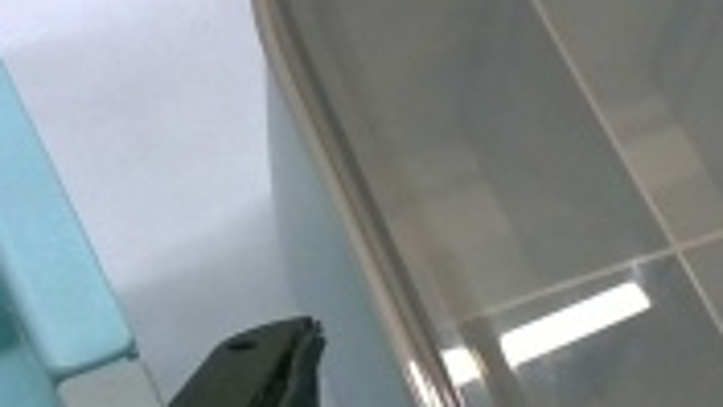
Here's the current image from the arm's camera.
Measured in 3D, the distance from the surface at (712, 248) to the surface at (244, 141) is twelve centimetres.
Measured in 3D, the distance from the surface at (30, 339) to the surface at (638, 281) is ten centimetres.
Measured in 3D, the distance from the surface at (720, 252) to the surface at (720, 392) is three centimetres.
